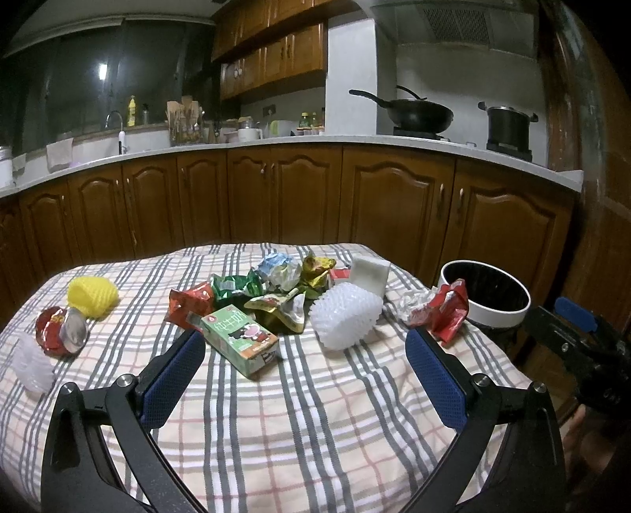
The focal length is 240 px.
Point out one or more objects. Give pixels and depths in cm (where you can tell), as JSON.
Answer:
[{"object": "red can", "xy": [58, 330]}, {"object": "red wrapper", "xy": [446, 311], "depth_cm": 25.8}, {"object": "white foam net", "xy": [347, 318]}, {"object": "plaid-covered table", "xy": [299, 426], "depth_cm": 17.4}, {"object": "white-rimmed black bin", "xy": [488, 295], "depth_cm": 42.7}, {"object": "wok", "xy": [417, 113], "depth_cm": 79.4}]

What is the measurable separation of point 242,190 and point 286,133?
0.495m

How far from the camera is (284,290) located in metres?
0.348

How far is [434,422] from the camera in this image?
6.58 inches

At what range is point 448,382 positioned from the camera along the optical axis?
65mm

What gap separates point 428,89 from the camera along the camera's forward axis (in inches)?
38.79

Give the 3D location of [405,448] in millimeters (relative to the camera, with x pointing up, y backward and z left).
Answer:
(-159, -148, -87)

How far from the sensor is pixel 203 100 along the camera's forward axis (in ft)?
5.623

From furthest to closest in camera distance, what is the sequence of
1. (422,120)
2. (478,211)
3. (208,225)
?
(208,225), (422,120), (478,211)

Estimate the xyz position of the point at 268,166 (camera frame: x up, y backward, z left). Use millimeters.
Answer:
(497, -1223, 186)

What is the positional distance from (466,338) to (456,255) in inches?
22.74

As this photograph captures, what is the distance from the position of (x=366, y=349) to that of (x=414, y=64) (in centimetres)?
153.7

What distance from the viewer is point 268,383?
0.226 metres

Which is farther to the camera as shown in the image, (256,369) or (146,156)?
(146,156)

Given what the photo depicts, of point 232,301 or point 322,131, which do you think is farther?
point 322,131

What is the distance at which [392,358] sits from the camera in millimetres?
253

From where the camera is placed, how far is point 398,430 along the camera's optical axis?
16.6cm

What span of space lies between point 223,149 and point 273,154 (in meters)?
0.490
